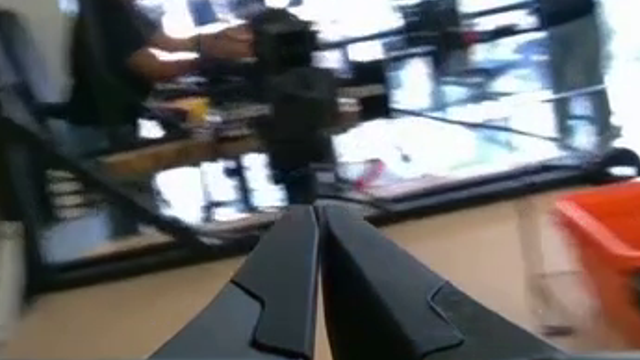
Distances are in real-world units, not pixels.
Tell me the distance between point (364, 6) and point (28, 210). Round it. 3.16 m.
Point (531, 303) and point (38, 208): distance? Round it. 0.60 m.
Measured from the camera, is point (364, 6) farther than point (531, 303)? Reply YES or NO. YES.
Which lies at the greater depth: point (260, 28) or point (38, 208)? Point (38, 208).
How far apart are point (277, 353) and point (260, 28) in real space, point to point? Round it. 0.61 m.
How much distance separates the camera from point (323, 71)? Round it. 0.62 m.
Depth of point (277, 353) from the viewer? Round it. 0.06 m.
